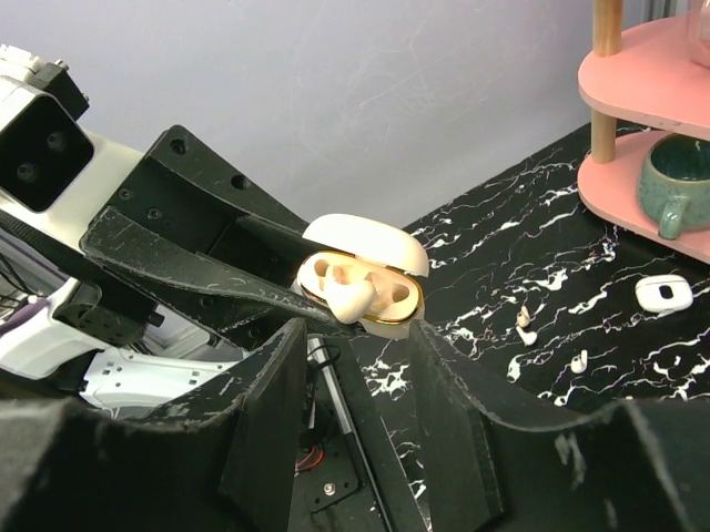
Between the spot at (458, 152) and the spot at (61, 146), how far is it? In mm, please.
650 millimetres.
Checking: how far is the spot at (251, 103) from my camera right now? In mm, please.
591 millimetres.
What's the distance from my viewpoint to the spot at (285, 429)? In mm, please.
111 millimetres.
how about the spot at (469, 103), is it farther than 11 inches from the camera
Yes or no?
Yes.
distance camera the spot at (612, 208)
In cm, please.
58 centimetres.
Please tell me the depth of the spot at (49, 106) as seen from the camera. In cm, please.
17 centimetres.
